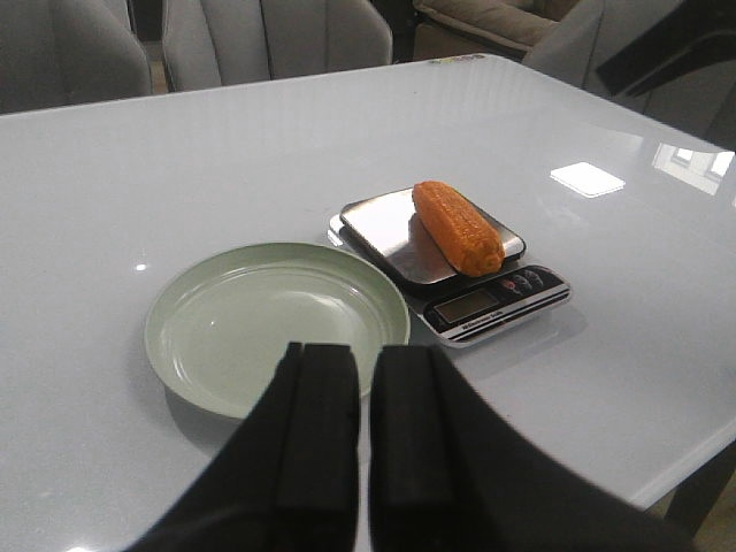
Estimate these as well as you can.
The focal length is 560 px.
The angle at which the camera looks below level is 38°.
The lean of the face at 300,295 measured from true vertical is 86°.
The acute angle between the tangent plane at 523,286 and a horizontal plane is 2°.
